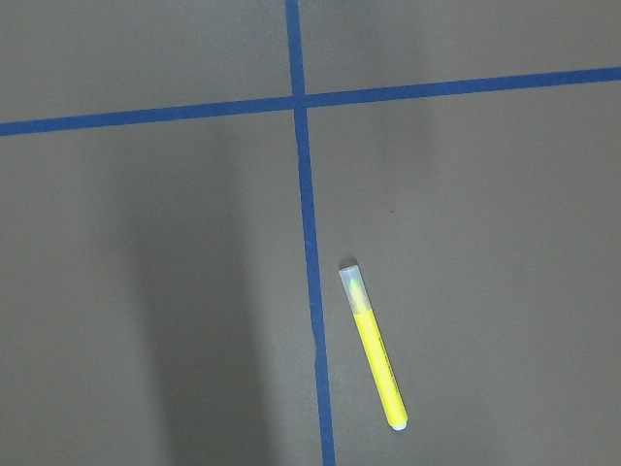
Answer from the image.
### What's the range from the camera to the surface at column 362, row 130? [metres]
Looks like 0.349 metres.

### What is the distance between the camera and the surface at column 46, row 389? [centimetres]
36.7 centimetres from the camera.

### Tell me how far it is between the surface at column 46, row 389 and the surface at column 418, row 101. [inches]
About 15.0 inches apart.

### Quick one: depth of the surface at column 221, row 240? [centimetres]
The camera is 35.7 centimetres from the surface at column 221, row 240.

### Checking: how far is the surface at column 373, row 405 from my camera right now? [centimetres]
The camera is 36.4 centimetres from the surface at column 373, row 405.

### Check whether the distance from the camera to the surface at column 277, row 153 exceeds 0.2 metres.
yes

